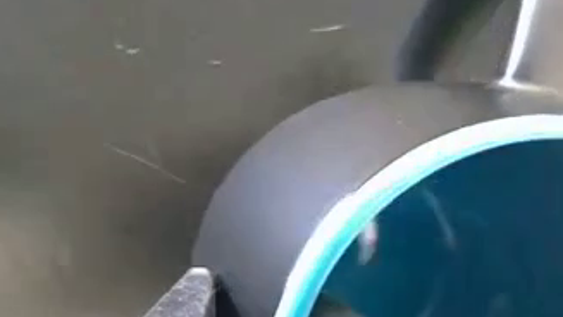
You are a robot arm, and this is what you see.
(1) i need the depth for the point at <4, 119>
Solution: That's 18.5 centimetres.
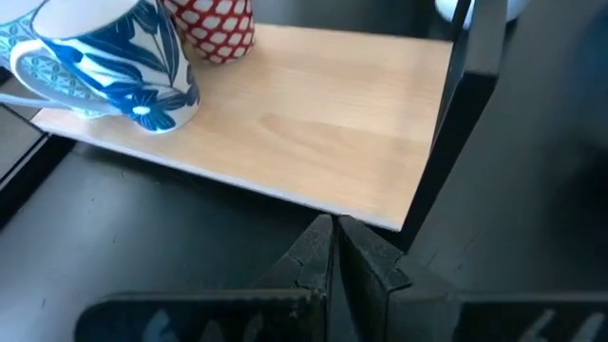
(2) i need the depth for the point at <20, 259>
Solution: That's 29.1 centimetres.
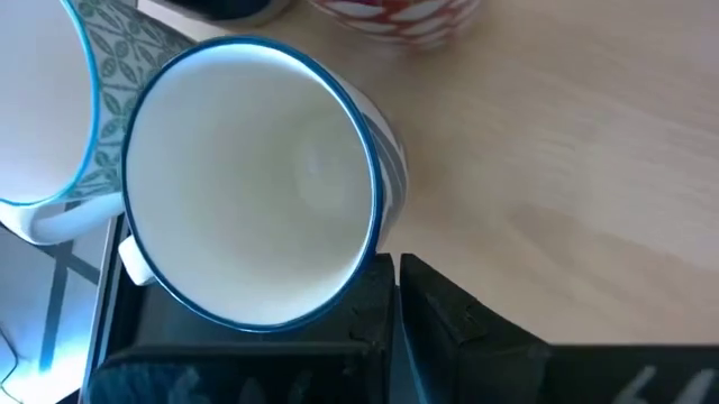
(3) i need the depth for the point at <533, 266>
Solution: That's 18.8 centimetres.
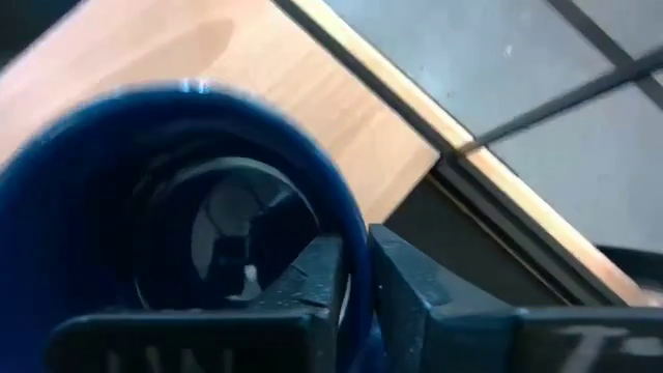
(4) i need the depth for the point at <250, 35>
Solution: That's 18.8 centimetres.
